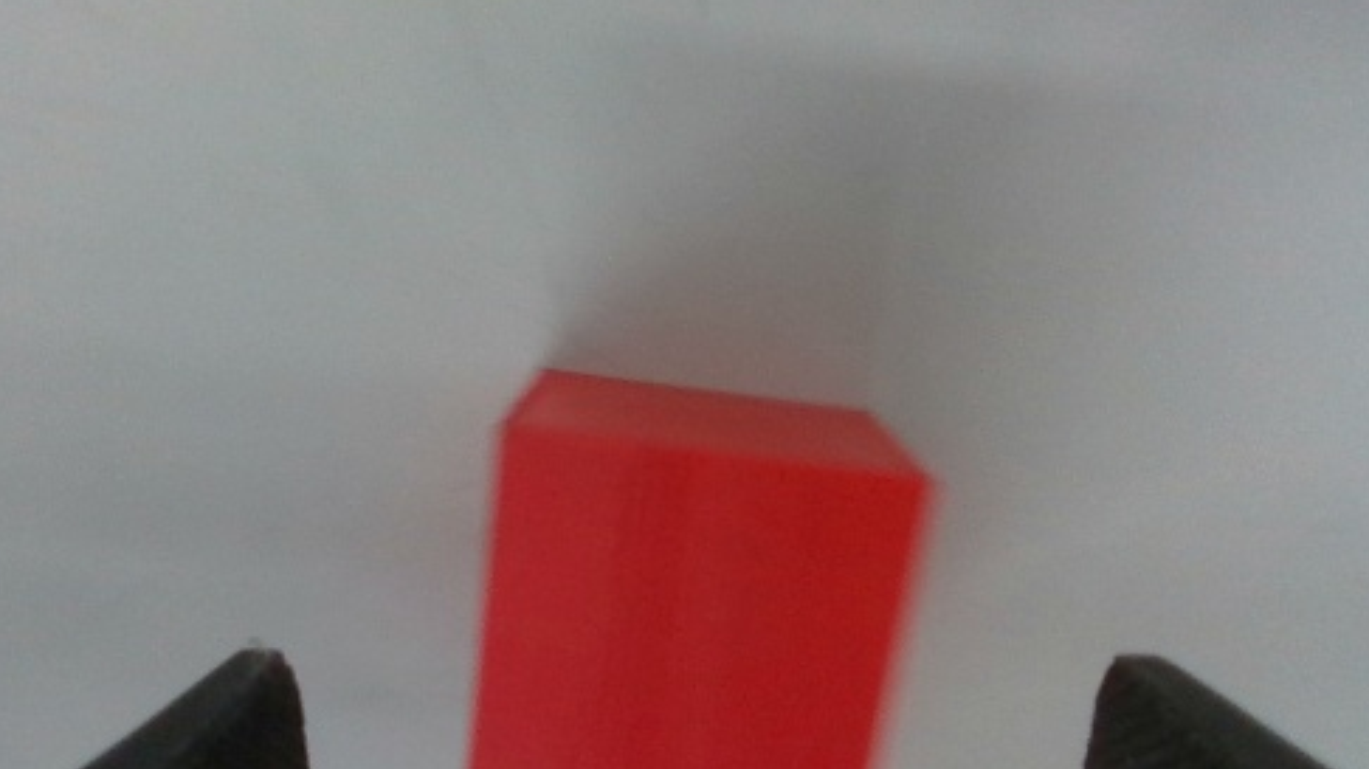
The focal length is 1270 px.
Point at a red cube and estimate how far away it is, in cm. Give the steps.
Location: (711, 511)
Edges: (491, 588), (897, 633)
Span in pixels = sqrt((897 - 491)^2 + (633 - 588)^2) = 408 px
Real span: about 4.6 cm
Distance from the camera = focal length * real span / span in pixels = 1270 * 4.6 / 408 = 14.3 cm
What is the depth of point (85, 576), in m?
0.18
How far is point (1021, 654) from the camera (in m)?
0.18
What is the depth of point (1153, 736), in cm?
10.5
